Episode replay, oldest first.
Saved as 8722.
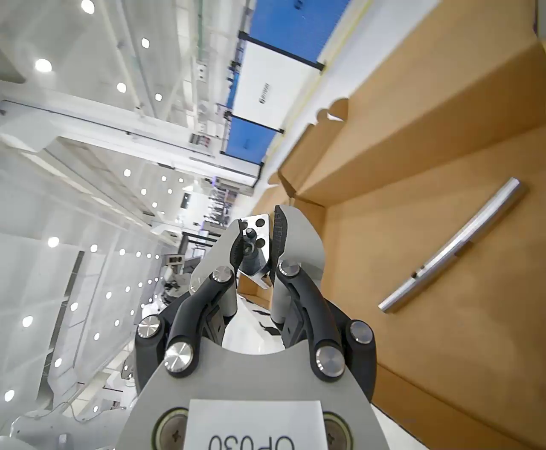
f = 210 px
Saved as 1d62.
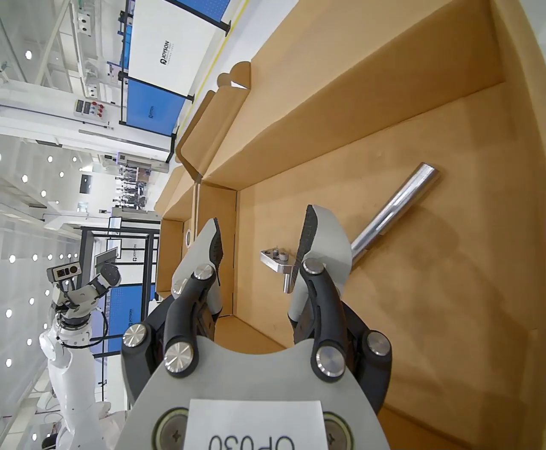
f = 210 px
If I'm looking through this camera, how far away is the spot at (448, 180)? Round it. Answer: 0.1 meters
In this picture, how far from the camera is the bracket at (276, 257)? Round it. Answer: 0.2 meters
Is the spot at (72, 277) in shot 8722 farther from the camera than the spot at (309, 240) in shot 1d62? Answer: yes
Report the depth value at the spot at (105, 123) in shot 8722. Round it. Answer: 2.7 meters
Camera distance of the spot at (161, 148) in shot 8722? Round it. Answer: 3.1 meters
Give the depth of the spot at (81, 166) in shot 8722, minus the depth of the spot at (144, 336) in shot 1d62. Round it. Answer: 3.6 meters
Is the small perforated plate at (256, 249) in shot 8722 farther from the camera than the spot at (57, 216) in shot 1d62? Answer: no
